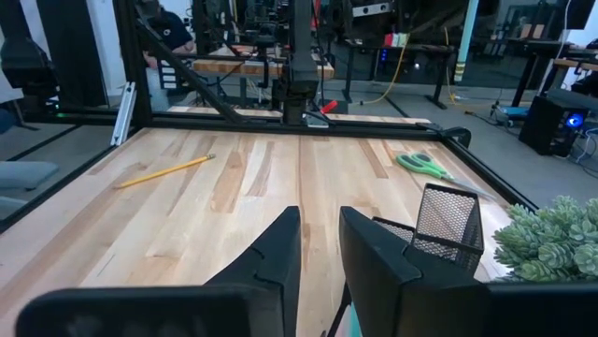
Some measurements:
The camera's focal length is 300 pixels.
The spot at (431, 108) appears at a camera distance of 4.1 m.
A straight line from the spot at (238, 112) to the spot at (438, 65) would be 4.5 m long.
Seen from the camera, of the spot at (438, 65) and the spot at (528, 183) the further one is the spot at (438, 65).
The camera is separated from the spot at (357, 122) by 0.8 m.
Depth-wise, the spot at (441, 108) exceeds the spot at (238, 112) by 3.3 m.
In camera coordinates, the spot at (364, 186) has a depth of 0.5 m.
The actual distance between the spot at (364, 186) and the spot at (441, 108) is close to 4.1 m.
